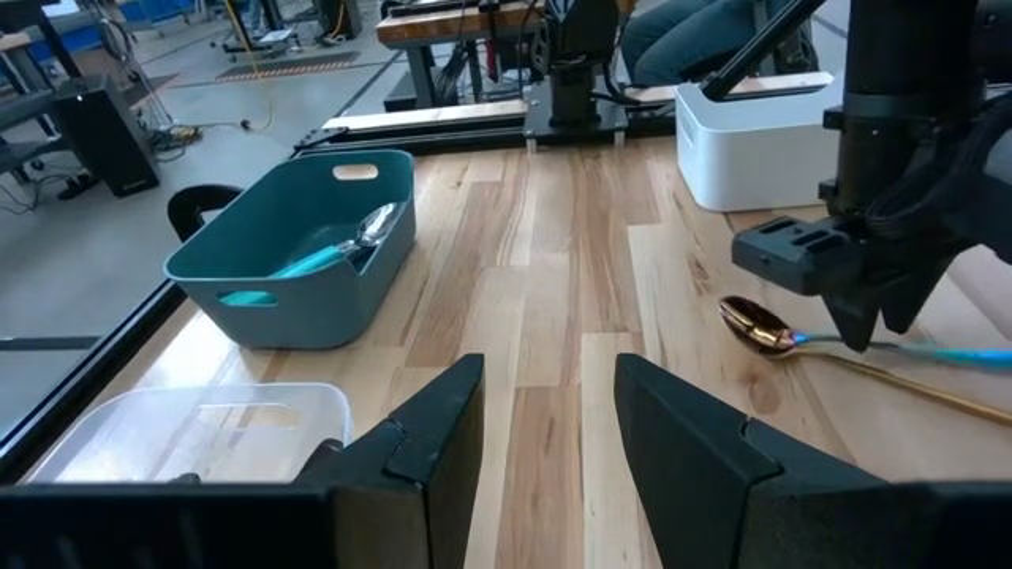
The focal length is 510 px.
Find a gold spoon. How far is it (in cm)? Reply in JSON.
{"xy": [761, 331], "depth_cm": 33.5}
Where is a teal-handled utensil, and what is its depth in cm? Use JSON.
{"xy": [377, 223], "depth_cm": 47.3}
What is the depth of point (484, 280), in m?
0.438
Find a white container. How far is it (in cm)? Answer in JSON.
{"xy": [237, 433], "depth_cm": 33.7}
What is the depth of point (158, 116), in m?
3.653
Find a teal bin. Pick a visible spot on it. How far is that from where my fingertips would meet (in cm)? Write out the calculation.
Where the fingertips would meet: pixel (556, 378), depth ≈ 11.0 cm
Teal bin: pixel (296, 214), depth ≈ 51.2 cm
Forward = object depth - fingertip depth = 51.2 - 11.0 = 40.2 cm
Right of the fingertips ≈ -22.3 cm
Down from the fingertips ≈ -9.4 cm
Straight-line distance = √(forward² + right² + down²) = √(40.2² + (-22.3)² + (-9.4)²) = 46.9 cm
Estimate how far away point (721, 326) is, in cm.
35.9
